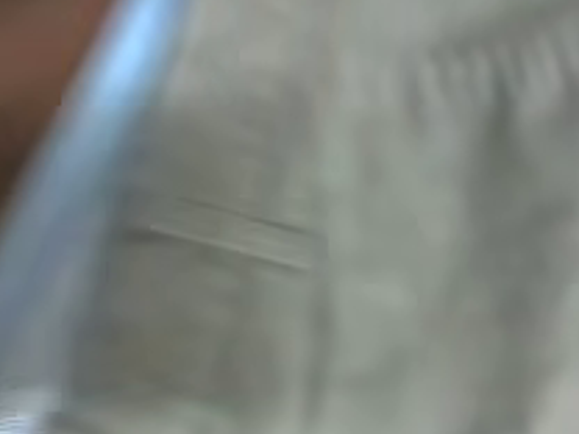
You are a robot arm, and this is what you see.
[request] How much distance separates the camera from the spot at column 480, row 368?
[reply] 0.250 meters.
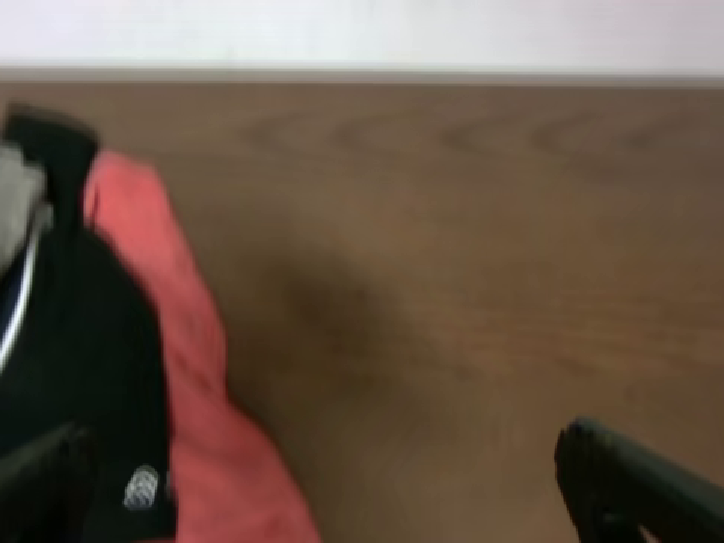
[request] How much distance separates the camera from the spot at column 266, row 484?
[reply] 0.296 meters.
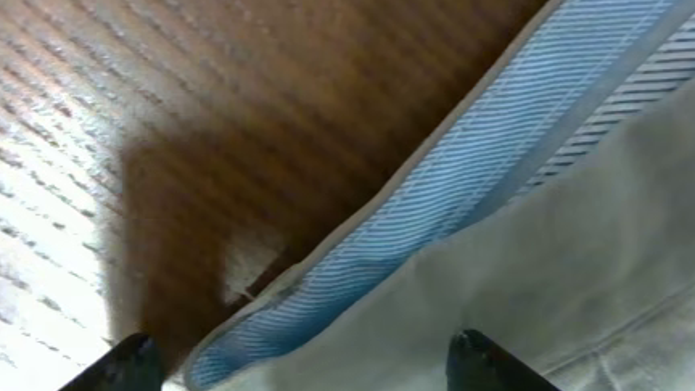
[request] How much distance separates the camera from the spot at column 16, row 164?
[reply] 0.080 meters.
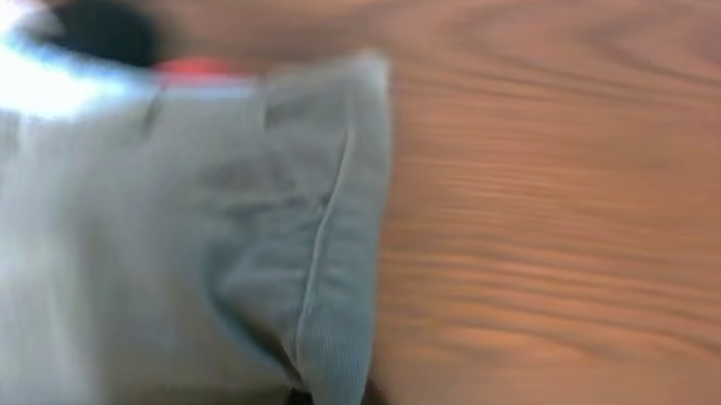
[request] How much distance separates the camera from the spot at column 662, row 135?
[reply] 0.424 meters.
